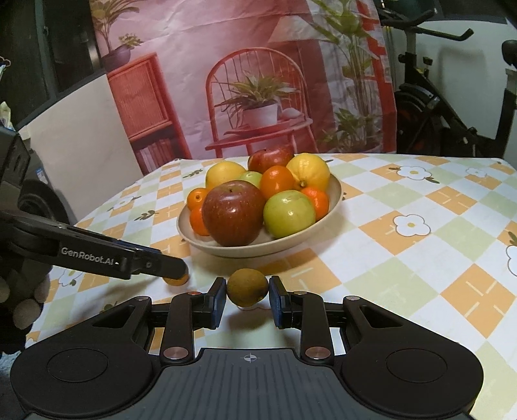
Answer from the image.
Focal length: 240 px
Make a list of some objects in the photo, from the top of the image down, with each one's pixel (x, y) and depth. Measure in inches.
red apple: [260, 161], 11.7 in
yellow lemon: [308, 170], 9.7 in
yellow lemon: [223, 172], 12.0 in
green apple: [254, 178], 10.5 in
red apple: [232, 211], 8.3 in
green apple: [286, 213], 7.9 in
beige bowl: [265, 244], 7.7 in

